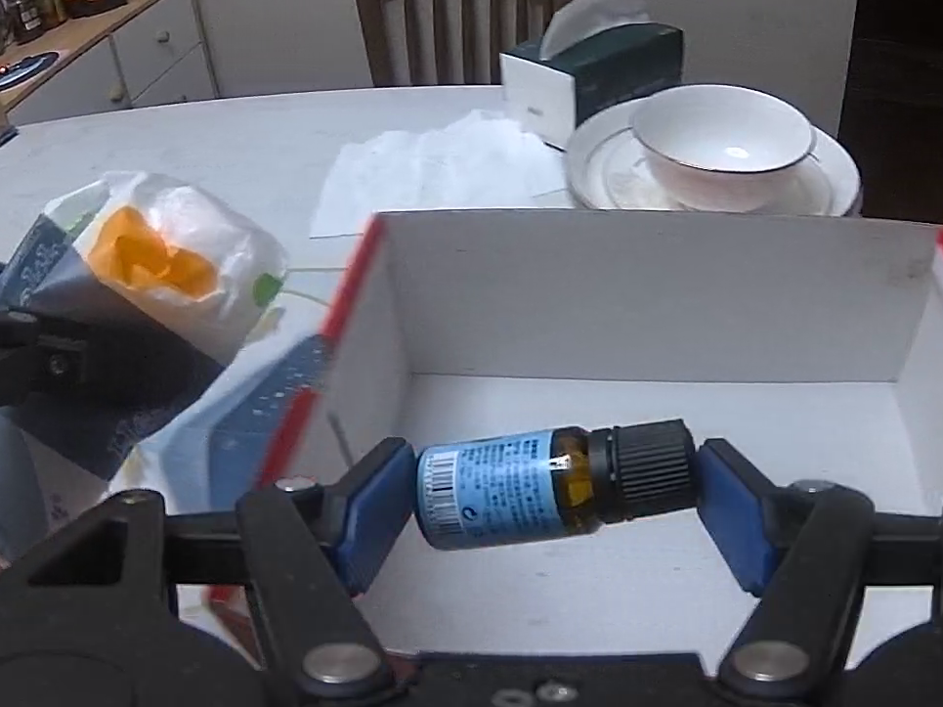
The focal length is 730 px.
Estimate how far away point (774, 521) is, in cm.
10.1
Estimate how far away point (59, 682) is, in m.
0.044
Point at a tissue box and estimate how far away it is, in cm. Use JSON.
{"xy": [625, 63], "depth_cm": 58.7}
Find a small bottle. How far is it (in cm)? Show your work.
Location: (566, 481)
Edge pixels: (548, 431), (563, 535)
Apparent size = √((563 − 548)² + (535 − 431)²) = 105 px
Actual size ≈ 2.1 cm
Distance from the camera = focal length × actual size / apparent size = 730 × 2.1 / 105 = 14.6 cm
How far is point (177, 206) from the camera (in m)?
0.165
